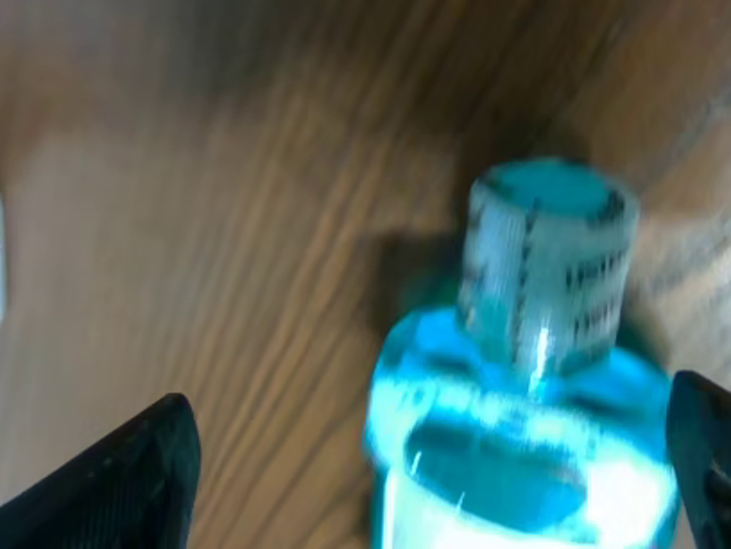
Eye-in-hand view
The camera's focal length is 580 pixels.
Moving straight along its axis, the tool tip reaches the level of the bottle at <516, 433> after 0.015 metres.
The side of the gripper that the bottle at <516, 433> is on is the right.
